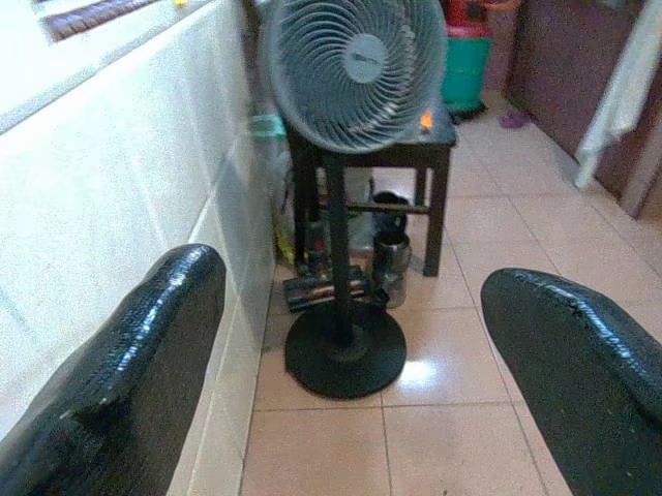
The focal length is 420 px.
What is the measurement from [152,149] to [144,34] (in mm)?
121

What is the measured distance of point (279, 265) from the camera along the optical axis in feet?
3.964

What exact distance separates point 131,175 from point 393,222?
0.763 metres

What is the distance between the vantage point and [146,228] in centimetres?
42.5

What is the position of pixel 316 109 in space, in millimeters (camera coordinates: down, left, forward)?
(-183, 25, 557)

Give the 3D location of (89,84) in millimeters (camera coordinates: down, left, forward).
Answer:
(-133, 200, 340)

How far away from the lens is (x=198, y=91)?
59.3cm

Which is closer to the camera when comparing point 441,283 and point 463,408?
point 463,408

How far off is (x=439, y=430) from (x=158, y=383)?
34.90 inches

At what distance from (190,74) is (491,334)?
58.0 centimetres

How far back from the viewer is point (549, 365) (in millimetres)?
78

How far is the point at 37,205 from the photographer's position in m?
0.280

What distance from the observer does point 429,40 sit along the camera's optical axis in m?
0.564

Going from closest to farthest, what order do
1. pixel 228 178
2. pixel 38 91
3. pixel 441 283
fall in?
pixel 38 91 → pixel 228 178 → pixel 441 283

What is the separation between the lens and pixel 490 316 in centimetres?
10.3

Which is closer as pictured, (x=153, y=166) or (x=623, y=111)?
(x=153, y=166)

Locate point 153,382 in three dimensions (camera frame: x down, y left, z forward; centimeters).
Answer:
(2.1, 2.8, 6.4)

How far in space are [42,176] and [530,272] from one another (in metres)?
0.315

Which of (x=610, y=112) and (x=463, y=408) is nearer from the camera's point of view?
(x=463, y=408)

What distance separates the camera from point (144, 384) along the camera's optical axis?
61 mm

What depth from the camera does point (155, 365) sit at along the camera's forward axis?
0.064m

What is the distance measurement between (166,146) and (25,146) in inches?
8.38

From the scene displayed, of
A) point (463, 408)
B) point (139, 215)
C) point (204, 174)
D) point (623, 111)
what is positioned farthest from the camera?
point (623, 111)
